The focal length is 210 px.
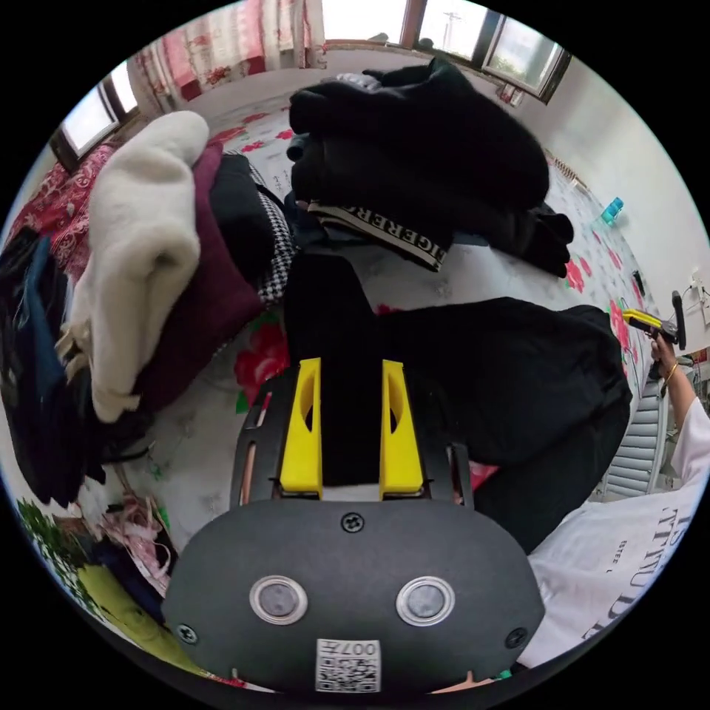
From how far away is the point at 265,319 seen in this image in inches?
12.75

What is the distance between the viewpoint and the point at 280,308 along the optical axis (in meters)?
0.34
